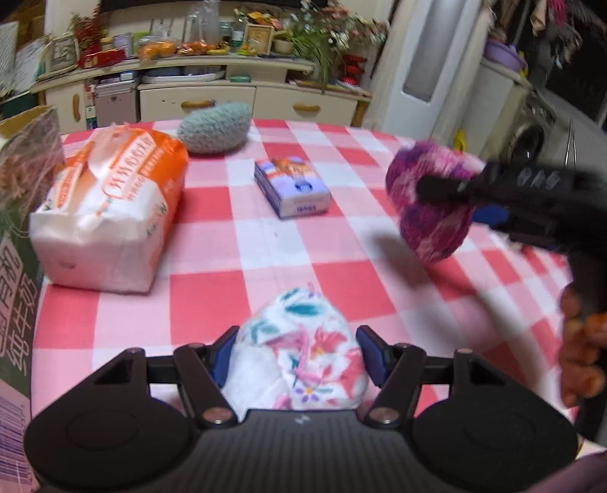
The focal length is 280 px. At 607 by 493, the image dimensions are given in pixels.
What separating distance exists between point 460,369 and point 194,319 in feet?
0.478

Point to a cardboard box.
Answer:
(18, 235)

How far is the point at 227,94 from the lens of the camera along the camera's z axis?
103.9 cm

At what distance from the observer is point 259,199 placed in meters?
0.256

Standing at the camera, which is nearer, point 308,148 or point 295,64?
point 308,148

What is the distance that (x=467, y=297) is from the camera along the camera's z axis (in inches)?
8.88

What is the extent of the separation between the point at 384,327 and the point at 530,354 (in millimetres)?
165

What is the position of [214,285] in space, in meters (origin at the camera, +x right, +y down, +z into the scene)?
(-0.058, 0.012, 0.183)

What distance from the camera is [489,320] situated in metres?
0.213

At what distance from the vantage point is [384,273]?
0.223m

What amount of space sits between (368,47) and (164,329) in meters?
1.662

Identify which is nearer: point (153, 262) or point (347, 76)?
point (153, 262)

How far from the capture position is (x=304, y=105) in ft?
3.871

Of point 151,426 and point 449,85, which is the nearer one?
point 151,426

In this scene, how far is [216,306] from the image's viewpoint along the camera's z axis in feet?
0.566

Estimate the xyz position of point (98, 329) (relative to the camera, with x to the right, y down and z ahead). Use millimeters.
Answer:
(-127, 39, 139)

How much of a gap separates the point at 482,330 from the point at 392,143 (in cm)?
36.7

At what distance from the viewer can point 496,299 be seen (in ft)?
0.765

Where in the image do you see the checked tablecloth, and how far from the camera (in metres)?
[342,266], 0.220 metres

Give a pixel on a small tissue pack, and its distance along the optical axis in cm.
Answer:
(291, 187), 23.2 cm

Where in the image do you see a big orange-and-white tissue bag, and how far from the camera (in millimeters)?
(110, 212), 124 millimeters
